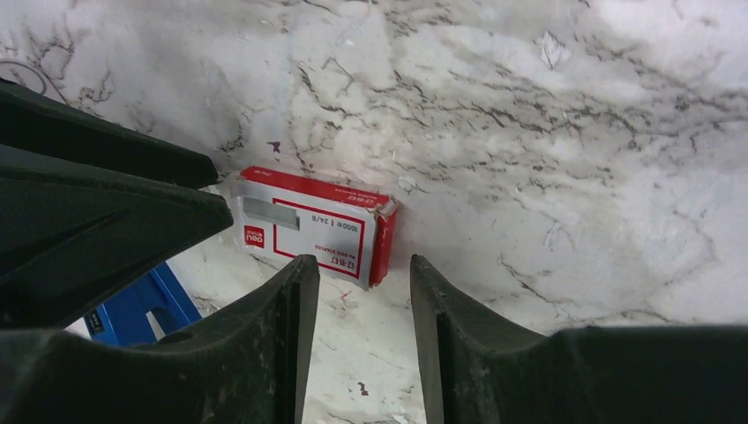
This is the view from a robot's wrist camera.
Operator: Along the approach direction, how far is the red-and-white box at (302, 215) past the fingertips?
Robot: Something like 21 millimetres.
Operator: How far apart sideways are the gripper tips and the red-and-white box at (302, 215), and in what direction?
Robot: Probably 25 millimetres to the left.
